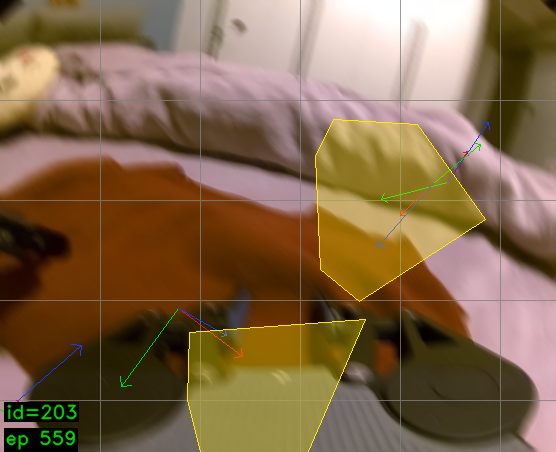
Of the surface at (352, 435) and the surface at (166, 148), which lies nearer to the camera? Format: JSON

{"answer": "surface at (352, 435)"}

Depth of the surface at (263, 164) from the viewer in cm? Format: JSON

{"answer_cm": 38.6}

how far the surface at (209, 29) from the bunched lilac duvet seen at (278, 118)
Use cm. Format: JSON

{"answer_cm": 218.0}

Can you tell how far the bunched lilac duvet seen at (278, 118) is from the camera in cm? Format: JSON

{"answer_cm": 34.1}

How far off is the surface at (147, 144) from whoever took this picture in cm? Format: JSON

{"answer_cm": 39.6}

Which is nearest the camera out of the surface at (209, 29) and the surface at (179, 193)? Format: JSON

{"answer": "surface at (179, 193)"}

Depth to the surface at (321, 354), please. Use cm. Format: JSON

{"answer_cm": 12.3}

